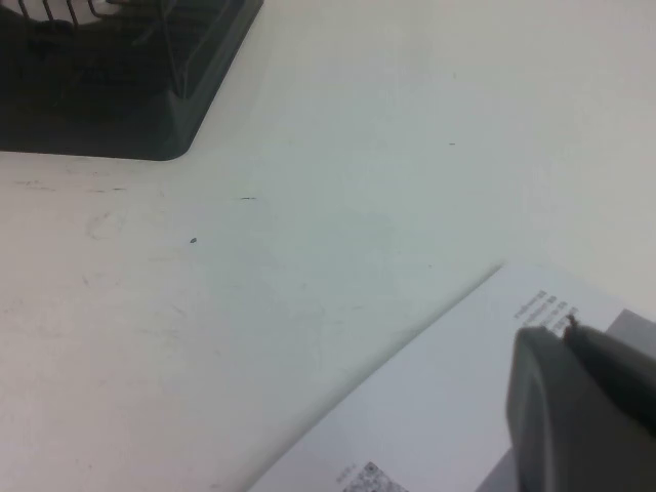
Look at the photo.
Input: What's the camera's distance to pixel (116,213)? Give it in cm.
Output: 36.1 centimeters
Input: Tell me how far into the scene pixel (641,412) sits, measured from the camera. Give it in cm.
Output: 8.7 centimeters
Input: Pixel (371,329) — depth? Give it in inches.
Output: 11.5 inches
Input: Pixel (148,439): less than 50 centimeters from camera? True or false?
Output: true
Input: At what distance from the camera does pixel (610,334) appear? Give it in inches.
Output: 11.2 inches
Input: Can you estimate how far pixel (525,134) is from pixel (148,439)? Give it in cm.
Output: 31.2 centimeters
